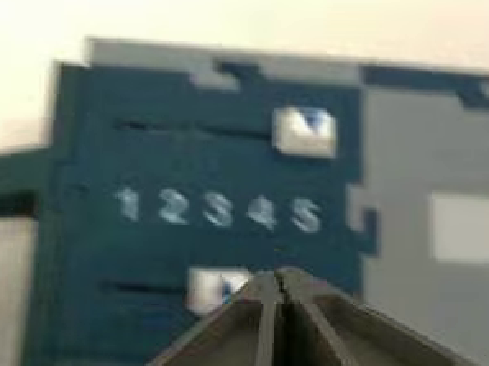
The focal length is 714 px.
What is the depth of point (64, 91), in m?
0.246
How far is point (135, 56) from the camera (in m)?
0.252
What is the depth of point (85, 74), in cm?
24.8
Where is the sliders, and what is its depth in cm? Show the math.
Pixel: (306, 127)
Opposite edges: (273, 132), (337, 132)
Size in pixels = 337 - 273 = 64 px
Actual size ~ 2.1 cm
Distance = focal length * actual size / size in pixels = 714 * 2.1 / 64 = 23.4 cm
